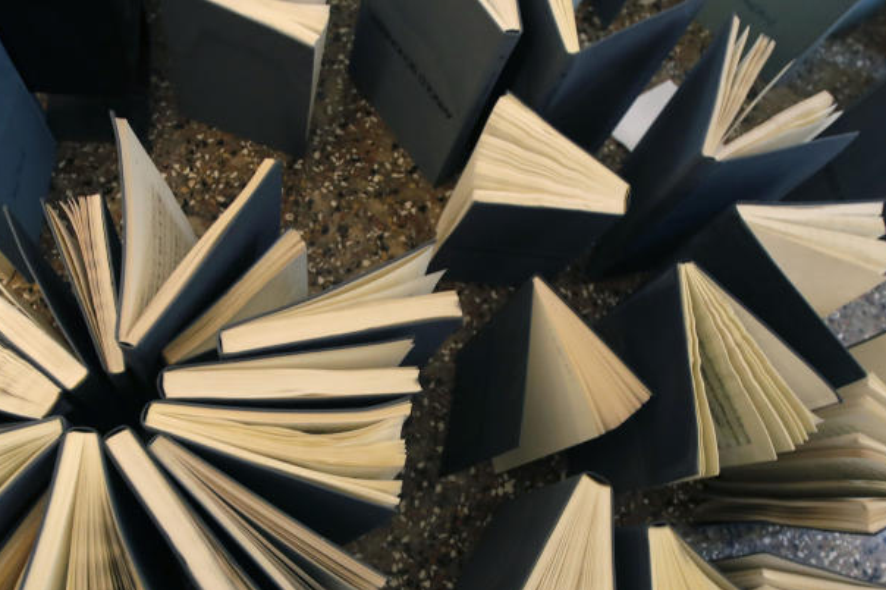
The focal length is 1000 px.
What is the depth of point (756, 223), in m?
0.72
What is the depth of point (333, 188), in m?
0.91
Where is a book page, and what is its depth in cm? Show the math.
Position in the image: (147, 226)
Edge pixels: (123, 341), (126, 121)
Apparent size = √((126 - 123)² + (341 - 121)²) = 220 px
True size ≈ 13.5 cm
Depth = focal length × true size / apparent size = 1000 × 13.5 / 220 = 61.4 cm
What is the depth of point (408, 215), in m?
0.91
